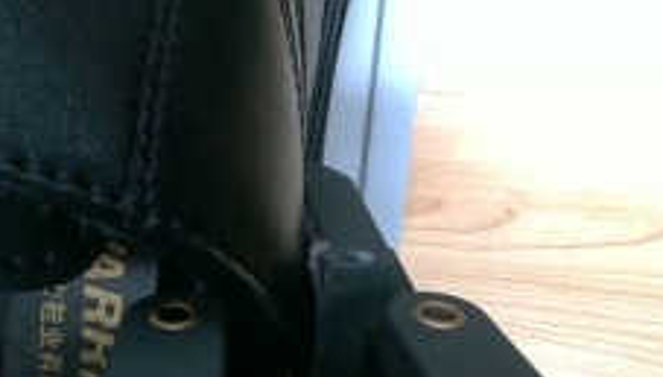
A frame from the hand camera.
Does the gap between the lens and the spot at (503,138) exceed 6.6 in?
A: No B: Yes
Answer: B
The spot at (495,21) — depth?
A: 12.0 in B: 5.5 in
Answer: A
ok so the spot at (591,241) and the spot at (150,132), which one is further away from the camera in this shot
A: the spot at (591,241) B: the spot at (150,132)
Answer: A
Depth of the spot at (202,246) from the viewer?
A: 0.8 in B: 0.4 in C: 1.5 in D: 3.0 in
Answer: D
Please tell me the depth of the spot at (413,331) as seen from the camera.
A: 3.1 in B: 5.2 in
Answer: A
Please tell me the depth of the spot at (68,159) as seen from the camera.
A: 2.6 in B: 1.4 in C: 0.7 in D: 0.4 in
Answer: A
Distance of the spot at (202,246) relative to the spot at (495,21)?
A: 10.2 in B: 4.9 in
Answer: A
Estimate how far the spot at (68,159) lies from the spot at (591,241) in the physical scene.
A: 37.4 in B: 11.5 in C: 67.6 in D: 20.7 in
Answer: B
